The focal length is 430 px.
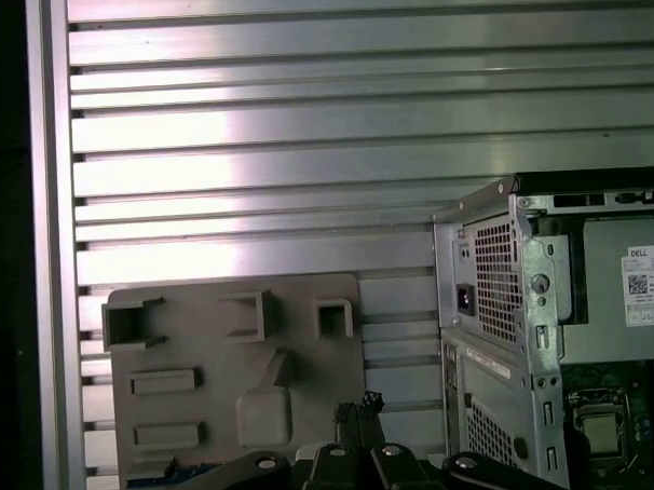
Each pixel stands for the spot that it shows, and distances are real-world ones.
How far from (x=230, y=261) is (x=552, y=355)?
265mm

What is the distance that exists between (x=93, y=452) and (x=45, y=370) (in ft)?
0.28

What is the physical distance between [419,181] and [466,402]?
19.0 centimetres

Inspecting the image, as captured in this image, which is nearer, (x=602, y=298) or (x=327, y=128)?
(x=602, y=298)

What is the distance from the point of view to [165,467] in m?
0.35

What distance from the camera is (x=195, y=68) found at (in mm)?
390

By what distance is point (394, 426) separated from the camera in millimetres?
375

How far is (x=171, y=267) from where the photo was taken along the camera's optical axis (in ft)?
1.25

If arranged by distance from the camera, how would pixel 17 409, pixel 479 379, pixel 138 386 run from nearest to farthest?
pixel 479 379
pixel 138 386
pixel 17 409

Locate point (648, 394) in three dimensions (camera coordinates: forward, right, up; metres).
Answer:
(0.362, 0.279, -0.130)

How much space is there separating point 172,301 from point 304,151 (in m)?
0.18

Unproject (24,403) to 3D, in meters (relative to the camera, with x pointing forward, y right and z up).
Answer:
(1.187, -0.854, -0.446)

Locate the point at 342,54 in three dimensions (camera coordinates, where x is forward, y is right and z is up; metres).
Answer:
(0.392, 0.014, 0.174)

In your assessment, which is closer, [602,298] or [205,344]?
[602,298]

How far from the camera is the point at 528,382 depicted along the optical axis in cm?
21.1

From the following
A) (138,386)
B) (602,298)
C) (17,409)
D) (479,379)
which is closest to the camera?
(602,298)

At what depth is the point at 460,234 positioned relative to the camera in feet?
1.13

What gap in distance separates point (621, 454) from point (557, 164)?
0.26 meters

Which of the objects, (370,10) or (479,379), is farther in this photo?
(370,10)

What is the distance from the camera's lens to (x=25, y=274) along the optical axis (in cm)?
120.6

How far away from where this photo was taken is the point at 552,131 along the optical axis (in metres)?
0.39

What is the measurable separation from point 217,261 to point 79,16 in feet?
0.85

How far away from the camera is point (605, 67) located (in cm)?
39.5
